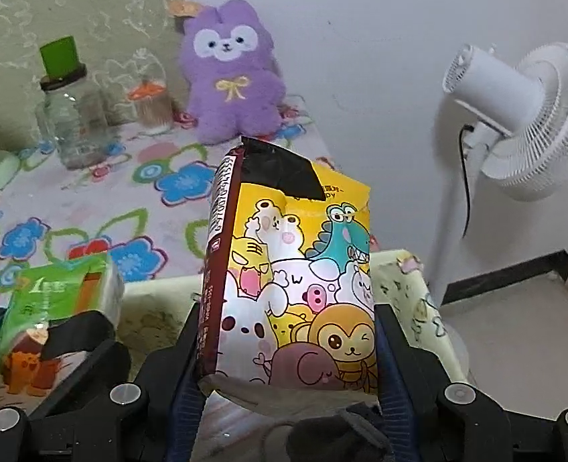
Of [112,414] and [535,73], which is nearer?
[112,414]

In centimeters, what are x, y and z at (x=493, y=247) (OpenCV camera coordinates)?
(58.6, 5.0, 105.5)

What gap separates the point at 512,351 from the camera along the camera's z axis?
3.392 ft

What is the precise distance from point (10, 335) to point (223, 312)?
10.3cm

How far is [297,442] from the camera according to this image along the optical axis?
0.655 ft

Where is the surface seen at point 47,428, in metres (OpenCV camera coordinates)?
(-0.049, 0.041, 0.068)

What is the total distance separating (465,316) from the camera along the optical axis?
1.161 metres

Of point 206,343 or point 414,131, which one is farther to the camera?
point 414,131

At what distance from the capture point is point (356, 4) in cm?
60.2

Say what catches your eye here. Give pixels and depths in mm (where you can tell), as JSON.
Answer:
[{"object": "glass jar", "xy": [74, 127]}, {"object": "dark grey drawstring pouch", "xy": [335, 456], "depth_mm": 188}, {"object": "white standing fan", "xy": [530, 121], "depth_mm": 554}, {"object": "cartoon-animal pack", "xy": [295, 281], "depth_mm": 101}, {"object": "purple plush toy", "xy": [232, 74], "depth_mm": 523}]

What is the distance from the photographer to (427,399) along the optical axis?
0.076 meters

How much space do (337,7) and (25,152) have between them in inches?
23.49

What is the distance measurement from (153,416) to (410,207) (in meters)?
0.875

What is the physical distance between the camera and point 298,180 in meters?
0.120

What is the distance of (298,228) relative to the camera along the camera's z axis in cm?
11.0

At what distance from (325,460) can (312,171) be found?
0.151 metres

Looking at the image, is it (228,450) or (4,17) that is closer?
(228,450)

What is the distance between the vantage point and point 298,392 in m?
0.091
